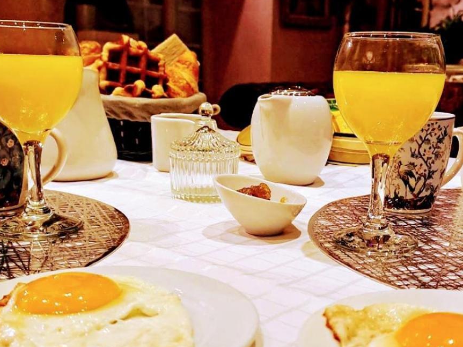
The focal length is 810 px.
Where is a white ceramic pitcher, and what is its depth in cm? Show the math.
Position in the image: (85, 136)
Opposite edges: (79, 179), (94, 71)
Span in the image = sqrt((94 - 79)**2 + (179 - 71)**2) = 109 px
Actual span ~ 11.6 cm
Distance from the camera = focal length * actual span / span in the image = 810 * 11.6 / 109 = 86.2 cm
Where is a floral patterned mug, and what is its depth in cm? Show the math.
Position in the image: (425, 165)
Opposite edges: (397, 210), (454, 116)
Span in the image = sqrt((454 - 397)**2 + (210 - 116)**2) = 110 px
Actual span ~ 10.2 cm
Distance from the camera = focal length * actual span / span in the image = 810 * 10.2 / 110 = 75.1 cm
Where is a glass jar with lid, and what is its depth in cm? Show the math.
Position in the image: (201, 160)
Opposite edges: (187, 199), (219, 109)
Span in the image = sqrt((219 - 187)**2 + (199 - 109)**2) = 96 px
Actual span ~ 9.6 cm
Distance from the camera = focal length * actual span / span in the image = 810 * 9.6 / 96 = 81.0 cm
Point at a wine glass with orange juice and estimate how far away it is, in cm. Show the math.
Position in the image: (385, 116)
Opposite edges: (373, 255), (394, 31)
Span in the image = sqrt((394 - 373)**2 + (255 - 31)**2) = 225 px
Actual span ~ 18.4 cm
Distance from the camera = focal length * actual span / span in the image = 810 * 18.4 / 225 = 66.2 cm
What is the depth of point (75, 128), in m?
0.841
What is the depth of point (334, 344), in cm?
46.6
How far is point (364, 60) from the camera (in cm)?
66.2
